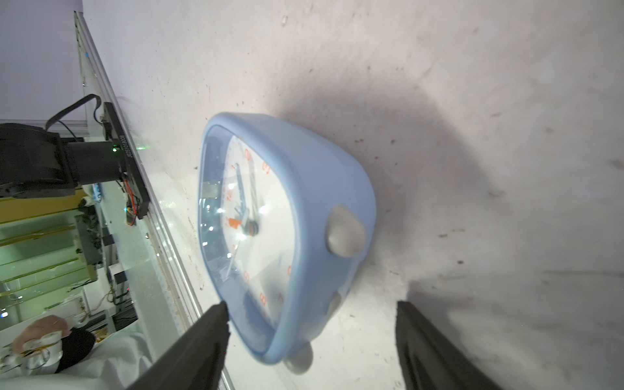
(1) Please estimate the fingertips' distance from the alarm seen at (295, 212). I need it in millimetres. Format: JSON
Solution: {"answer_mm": 54}
